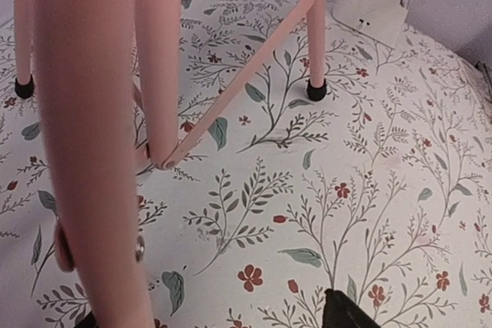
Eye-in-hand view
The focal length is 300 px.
If the image is rotated 180 degrees, which side of the black foot cap near 24,90 does the leg near 313,15 end up on: left or right? left
If the column index for the black foot cap near 24,90 were accidentally copied from the leg near 313,15, would it be too small or too large, with columns numbered left to right? too large
